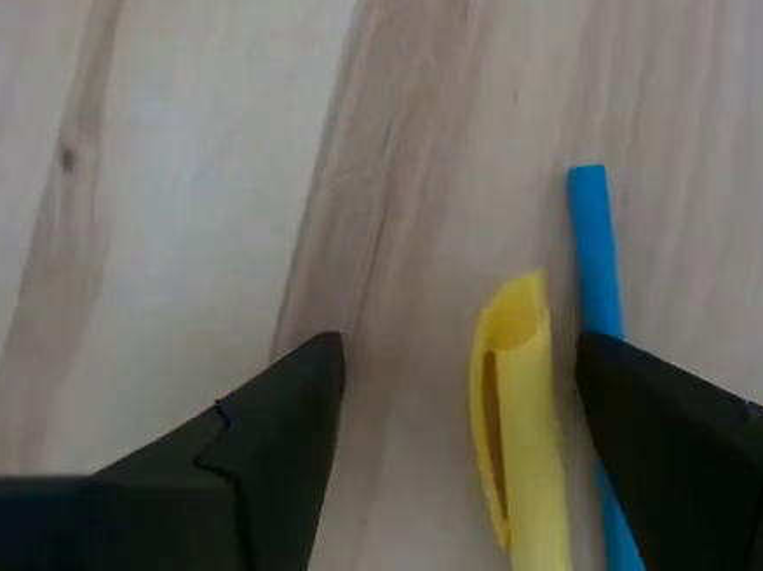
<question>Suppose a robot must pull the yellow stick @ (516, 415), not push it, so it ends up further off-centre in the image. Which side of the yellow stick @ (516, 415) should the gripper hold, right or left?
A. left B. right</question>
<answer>B. right</answer>
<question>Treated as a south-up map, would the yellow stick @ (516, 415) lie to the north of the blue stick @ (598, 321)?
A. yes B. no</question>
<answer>A. yes</answer>
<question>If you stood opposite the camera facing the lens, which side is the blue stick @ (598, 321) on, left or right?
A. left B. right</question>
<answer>A. left</answer>
